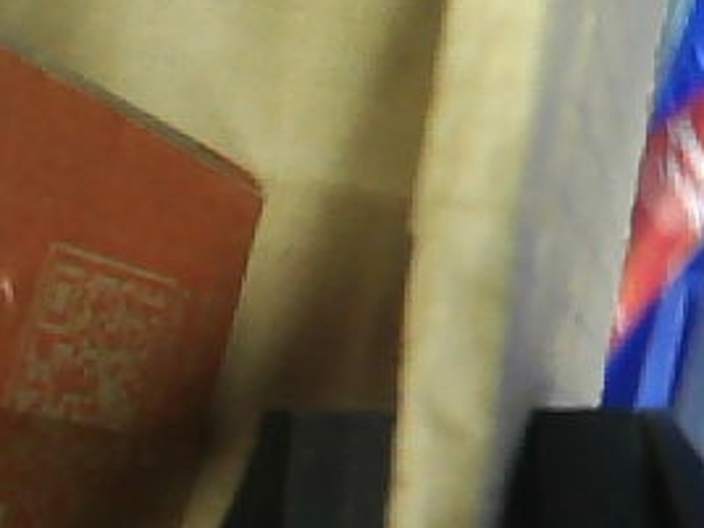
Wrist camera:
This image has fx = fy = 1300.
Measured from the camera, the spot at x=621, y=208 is 167mm away.
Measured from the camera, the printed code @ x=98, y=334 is 232mm away.
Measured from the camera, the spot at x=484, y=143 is 83mm away.
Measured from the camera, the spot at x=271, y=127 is 281mm away.
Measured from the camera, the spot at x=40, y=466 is 226mm away.
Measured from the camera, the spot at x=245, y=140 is 280mm away.
